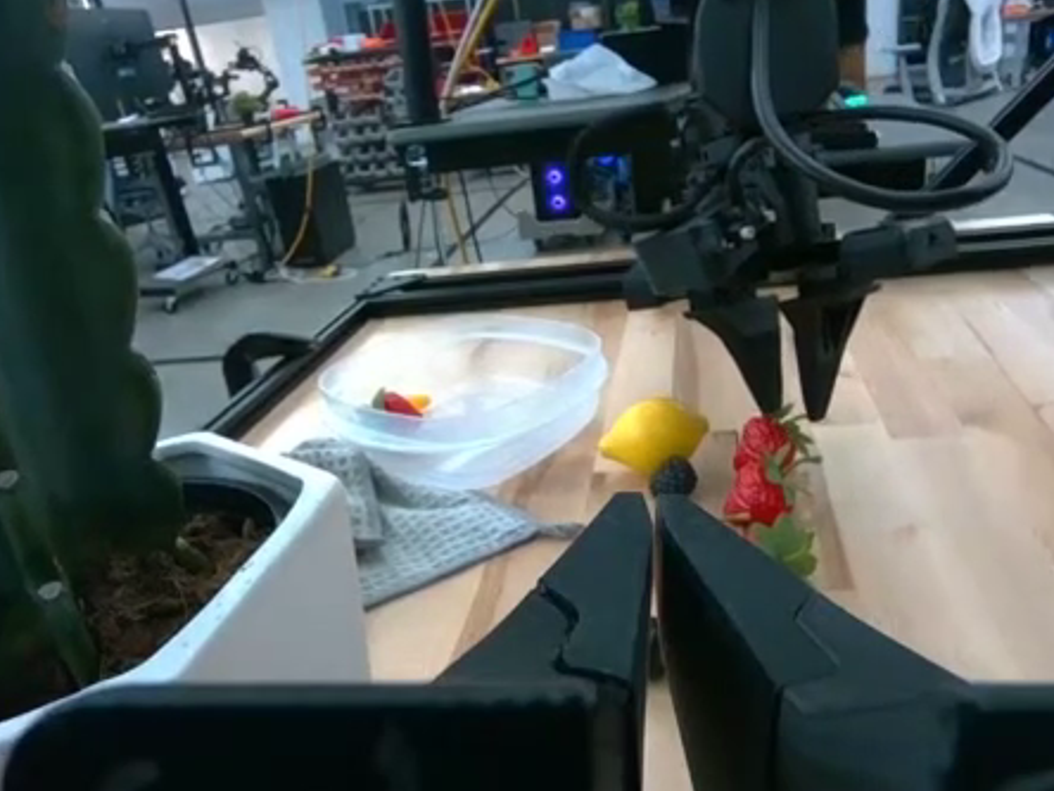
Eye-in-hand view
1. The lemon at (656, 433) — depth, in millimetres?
431
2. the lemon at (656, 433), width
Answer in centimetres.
4.3
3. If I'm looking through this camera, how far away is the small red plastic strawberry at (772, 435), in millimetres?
365
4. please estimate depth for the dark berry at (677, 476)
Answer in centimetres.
41.6
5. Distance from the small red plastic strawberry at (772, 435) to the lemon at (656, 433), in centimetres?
8.2
